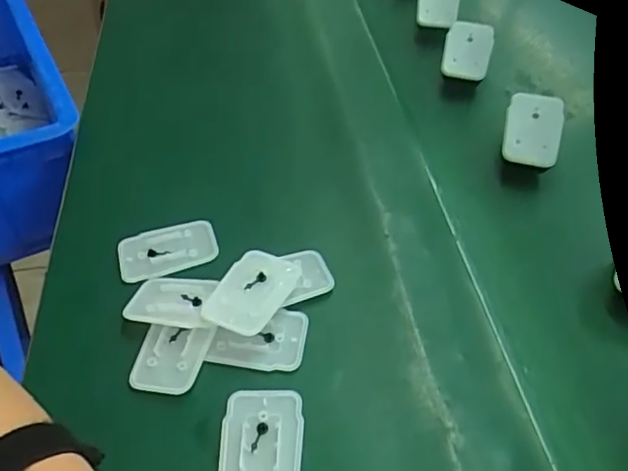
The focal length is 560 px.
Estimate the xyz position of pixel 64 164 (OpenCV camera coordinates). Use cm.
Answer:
(-23.0, -6.5, 51.7)

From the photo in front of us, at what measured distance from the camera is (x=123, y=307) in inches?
14.65

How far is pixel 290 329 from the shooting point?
1.179ft

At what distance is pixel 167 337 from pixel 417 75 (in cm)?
36.6

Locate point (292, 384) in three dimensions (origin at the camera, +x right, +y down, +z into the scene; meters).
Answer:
(-0.013, 0.089, 0.336)

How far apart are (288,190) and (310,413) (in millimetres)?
841

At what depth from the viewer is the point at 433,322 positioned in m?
0.357

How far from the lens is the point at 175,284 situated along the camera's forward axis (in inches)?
15.20

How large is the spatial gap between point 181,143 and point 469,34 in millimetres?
634

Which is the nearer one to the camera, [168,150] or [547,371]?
[547,371]

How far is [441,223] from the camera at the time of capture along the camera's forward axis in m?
0.413

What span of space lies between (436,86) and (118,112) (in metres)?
0.618

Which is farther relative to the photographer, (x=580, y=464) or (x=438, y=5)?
(x=438, y=5)

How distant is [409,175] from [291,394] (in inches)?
9.05

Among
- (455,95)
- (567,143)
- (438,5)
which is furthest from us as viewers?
(438,5)

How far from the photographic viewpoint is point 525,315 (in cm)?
37.2

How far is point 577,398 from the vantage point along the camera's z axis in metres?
0.332

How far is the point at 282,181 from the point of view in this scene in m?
1.134

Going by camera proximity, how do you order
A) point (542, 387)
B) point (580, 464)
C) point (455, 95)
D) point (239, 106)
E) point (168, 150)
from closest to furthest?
point (580, 464), point (542, 387), point (455, 95), point (239, 106), point (168, 150)

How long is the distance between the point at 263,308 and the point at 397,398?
9.8cm

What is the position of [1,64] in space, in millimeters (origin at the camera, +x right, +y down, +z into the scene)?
(-387, -212, 696)

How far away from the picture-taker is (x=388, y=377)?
33.5cm

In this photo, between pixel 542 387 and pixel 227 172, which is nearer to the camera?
pixel 542 387
